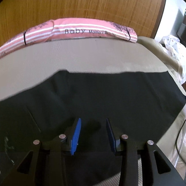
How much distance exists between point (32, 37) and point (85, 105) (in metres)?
0.386

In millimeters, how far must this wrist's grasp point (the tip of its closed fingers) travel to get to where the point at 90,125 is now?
19

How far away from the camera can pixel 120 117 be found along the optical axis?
0.171 meters

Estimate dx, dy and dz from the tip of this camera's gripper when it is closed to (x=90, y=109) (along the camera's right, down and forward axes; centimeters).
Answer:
(-0.4, -1.0, 3.2)

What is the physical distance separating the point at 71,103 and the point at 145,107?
18.2cm

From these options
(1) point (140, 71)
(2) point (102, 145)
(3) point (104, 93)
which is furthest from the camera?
(1) point (140, 71)

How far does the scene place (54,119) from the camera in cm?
12.8

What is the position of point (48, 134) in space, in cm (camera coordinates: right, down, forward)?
(-6.9, 6.3, 11.2)

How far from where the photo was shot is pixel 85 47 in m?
0.323

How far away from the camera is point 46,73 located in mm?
209

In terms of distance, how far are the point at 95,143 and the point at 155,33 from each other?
97.6 cm

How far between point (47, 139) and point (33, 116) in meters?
0.045

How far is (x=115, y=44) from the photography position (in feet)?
1.323

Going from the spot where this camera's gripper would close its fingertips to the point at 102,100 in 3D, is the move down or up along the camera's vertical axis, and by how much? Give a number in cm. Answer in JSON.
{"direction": "up", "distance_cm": 2.5}

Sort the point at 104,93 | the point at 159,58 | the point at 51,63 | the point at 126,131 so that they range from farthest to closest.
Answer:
1. the point at 159,58
2. the point at 51,63
3. the point at 104,93
4. the point at 126,131

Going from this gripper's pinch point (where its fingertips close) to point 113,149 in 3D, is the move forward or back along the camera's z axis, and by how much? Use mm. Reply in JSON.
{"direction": "back", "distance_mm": 63}

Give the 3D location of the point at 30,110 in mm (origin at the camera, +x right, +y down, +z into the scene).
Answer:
(-107, 29, 122)

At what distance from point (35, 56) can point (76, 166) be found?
0.337 m

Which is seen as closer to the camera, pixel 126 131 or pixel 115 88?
pixel 126 131

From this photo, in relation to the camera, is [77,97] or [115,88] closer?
[77,97]

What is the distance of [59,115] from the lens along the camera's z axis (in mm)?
135

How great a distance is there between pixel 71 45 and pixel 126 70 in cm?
23.7

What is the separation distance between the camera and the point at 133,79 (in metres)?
0.252

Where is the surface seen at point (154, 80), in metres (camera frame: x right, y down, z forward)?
(0.242, -0.051, 0.283)

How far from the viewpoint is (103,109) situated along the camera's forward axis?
17.0 cm

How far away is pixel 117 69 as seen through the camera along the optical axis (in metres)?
0.271
